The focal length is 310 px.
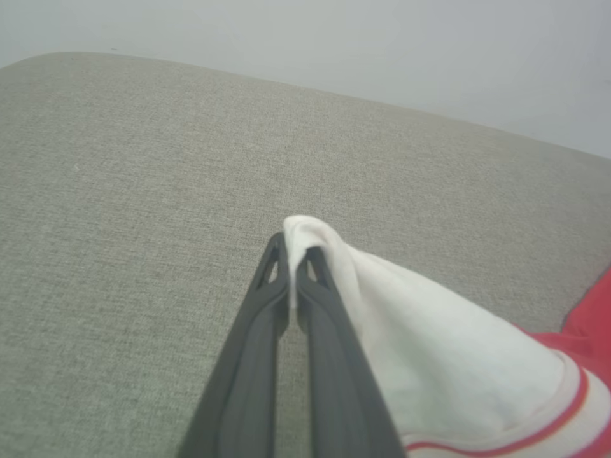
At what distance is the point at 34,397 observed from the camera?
12.3 centimetres

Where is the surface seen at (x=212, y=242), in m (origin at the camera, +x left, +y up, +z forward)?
(0.056, -0.008, 0.185)

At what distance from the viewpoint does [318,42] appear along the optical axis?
524 mm

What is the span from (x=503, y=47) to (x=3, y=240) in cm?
70.2

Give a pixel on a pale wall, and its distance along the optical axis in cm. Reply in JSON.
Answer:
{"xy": [407, 58], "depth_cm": 53.7}

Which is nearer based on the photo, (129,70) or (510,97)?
(129,70)

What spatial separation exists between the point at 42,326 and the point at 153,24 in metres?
0.57

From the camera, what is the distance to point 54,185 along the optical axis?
0.635ft

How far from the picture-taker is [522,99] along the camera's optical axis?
0.58 m

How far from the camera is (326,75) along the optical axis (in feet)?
1.84

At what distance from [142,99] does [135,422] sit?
0.28 meters

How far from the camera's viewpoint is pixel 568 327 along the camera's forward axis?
189 millimetres

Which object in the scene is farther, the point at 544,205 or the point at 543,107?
the point at 543,107

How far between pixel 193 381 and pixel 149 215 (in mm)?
103

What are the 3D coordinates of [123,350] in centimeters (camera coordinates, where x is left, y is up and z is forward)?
(8.3, -5.5, 14.0)

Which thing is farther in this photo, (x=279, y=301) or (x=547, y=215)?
(x=547, y=215)

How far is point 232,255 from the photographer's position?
18.1cm

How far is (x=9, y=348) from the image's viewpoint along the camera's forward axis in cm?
13.1
